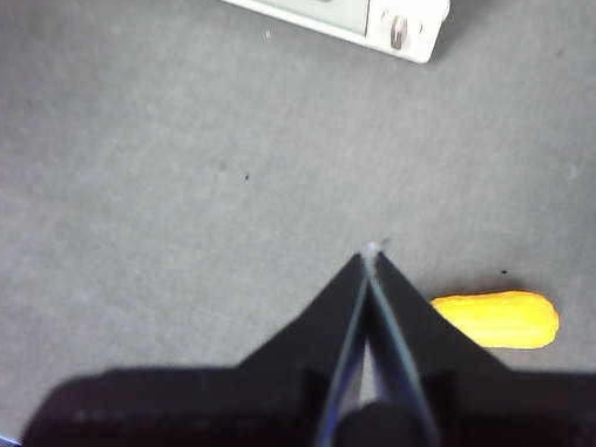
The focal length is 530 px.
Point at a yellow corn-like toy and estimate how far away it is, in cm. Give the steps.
Location: (510, 318)
Endpoints: (495, 292), (495, 346)
Apparent size = 346 - 292 = 54 px
Actual size: about 4.2 cm
Distance from the camera = focal length * actual size / apparent size = 530 * 4.2 / 54 = 41.2 cm
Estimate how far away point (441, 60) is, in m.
0.549
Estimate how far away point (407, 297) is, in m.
0.104
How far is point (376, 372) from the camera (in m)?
0.113
